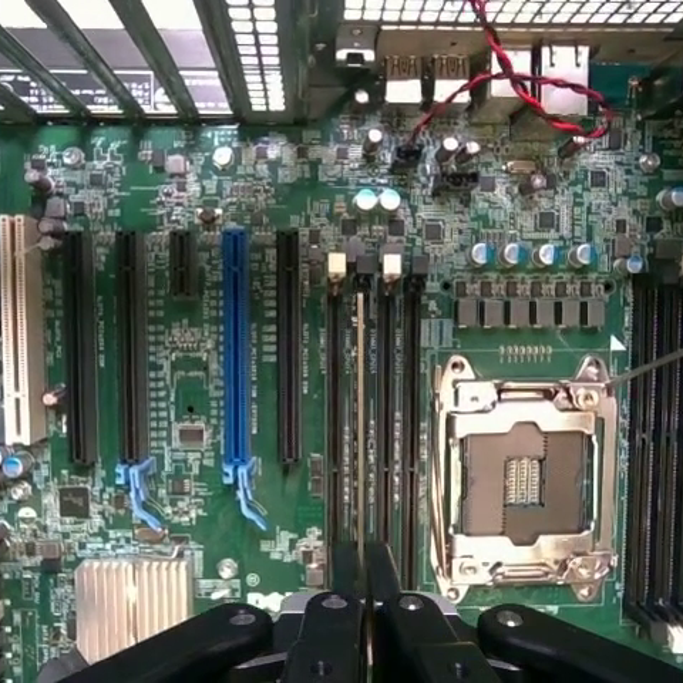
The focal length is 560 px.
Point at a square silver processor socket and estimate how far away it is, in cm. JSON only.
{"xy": [521, 485], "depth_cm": 23.0}
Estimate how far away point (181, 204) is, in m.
0.22
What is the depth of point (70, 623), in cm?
23.1
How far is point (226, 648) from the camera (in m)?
0.09
